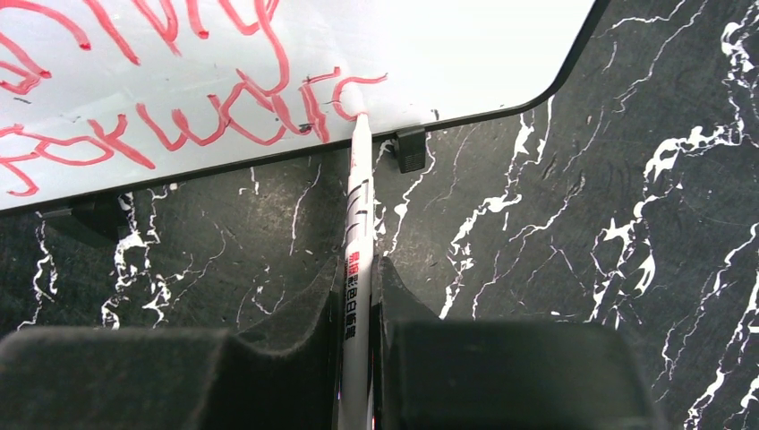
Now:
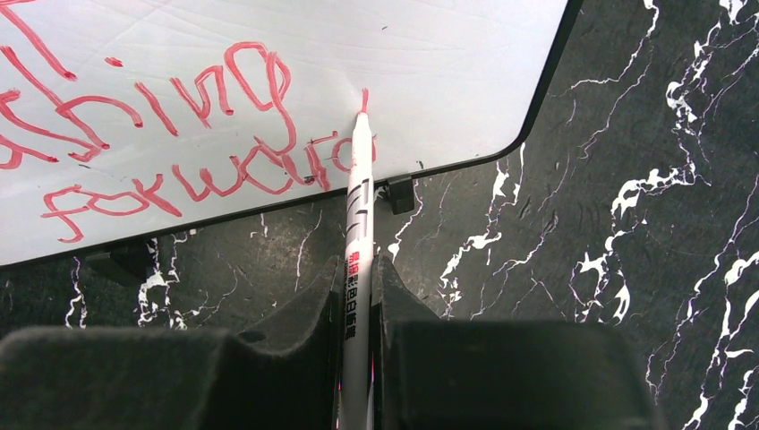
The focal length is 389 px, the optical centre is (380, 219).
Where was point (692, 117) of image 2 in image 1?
[748, 66]
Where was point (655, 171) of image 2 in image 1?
[698, 129]
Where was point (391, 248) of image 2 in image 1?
[398, 209]
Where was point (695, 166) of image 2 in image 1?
[743, 124]
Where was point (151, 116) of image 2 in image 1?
[101, 35]
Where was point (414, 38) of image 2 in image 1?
out of view
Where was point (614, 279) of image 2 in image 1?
[640, 249]
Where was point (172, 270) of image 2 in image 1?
[151, 230]
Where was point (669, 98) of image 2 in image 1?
[724, 42]
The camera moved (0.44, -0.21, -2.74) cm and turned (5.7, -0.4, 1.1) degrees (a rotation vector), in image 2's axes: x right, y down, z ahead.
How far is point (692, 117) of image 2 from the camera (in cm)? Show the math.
Match in image 1: (748, 66)
Lens distortion: small
With the camera's turn undone = (748, 66) rotated by (-5.7, 0.4, -1.1) degrees = (738, 102)
Shift in x = 738 - 692 = 46 px
Pixels from centre = 738 - 380 = 358 px
Depth = (focal length × move right - pixels from centre × move ahead) / shift = (389 × 0.44 - 358 × (-2.74)) / 46 = (171.16 - (-980.92)) / 46 = 1152.08 / 46 = 25.0 cm
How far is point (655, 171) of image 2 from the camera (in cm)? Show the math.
Match in image 1: (698, 129)
Lens distortion: small
With the camera's turn undone = (698, 129) rotated by (-5.7, 0.4, -1.1) degrees = (695, 163)
Shift in x = 695 - 655 = 40 px
Pixels from centre = 695 - 380 = 315 px
Depth = (focal length × move right - pixels from centre × move ahead) / shift = (389 × 0.44 - 315 × (-2.74)) / 40 = (171.16 - (-863.1)) / 40 = 1034.26 / 40 = 25.9 cm
